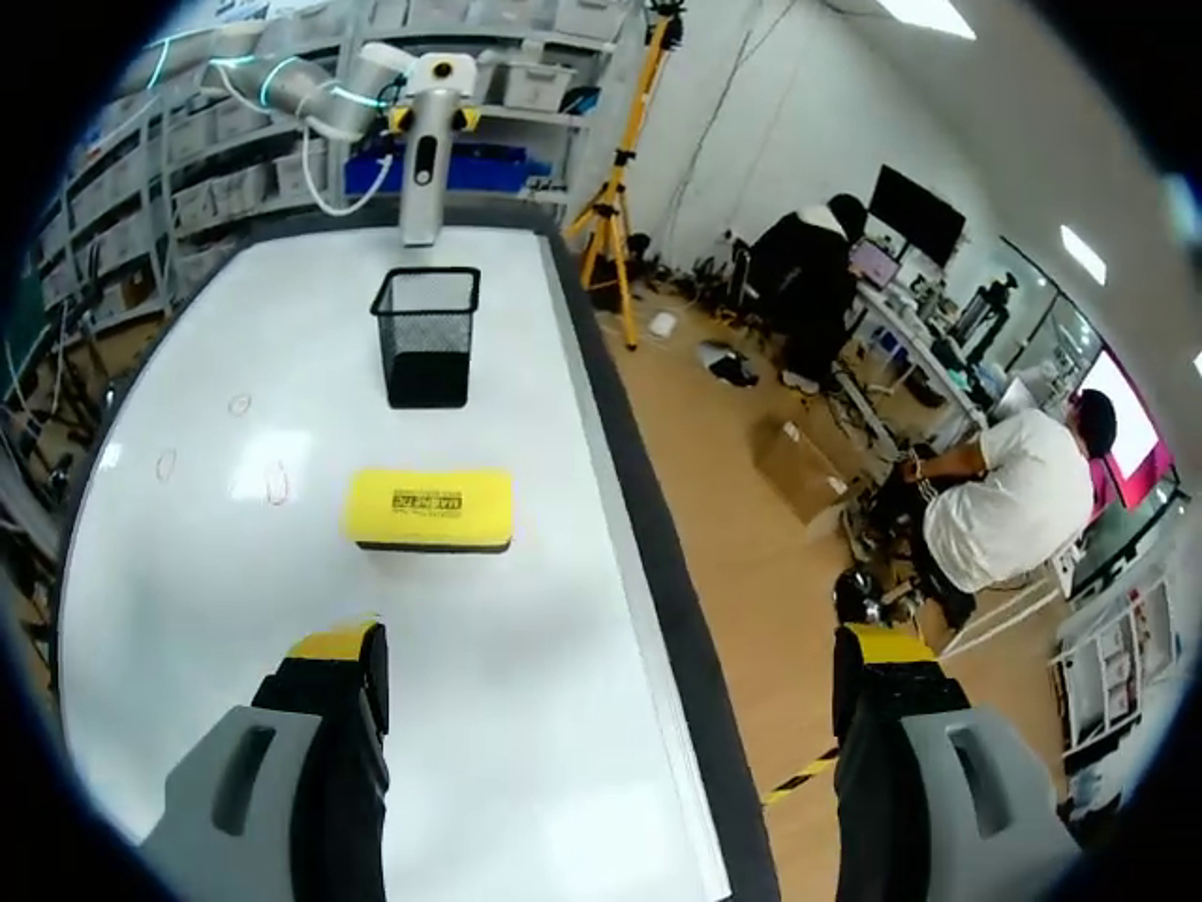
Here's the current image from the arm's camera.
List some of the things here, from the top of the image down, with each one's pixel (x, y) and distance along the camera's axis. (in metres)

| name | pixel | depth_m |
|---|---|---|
| blue storage bin | [483, 168] | 1.340 |
| yellow tripod | [607, 211] | 1.560 |
| laptop | [878, 267] | 1.483 |
| black mesh pen holder | [425, 316] | 0.238 |
| white desk | [919, 348] | 1.241 |
| cardboard box | [801, 474] | 1.378 |
| yellow whiteboard eraser | [399, 510] | 0.222 |

